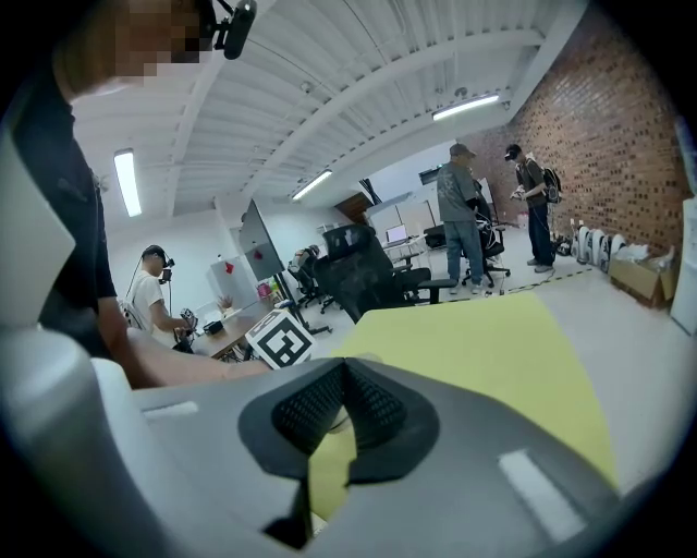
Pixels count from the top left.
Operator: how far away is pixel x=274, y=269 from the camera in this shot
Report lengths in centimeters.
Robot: 155.4 cm.
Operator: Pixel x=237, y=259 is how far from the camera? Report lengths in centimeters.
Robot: 240.5 cm.
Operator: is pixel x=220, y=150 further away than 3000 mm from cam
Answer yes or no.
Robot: No.
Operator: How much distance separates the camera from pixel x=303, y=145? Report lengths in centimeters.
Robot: 235.4 cm.
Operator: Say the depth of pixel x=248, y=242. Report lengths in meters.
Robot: 1.769 m.
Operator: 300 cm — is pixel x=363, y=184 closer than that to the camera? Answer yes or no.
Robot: No.
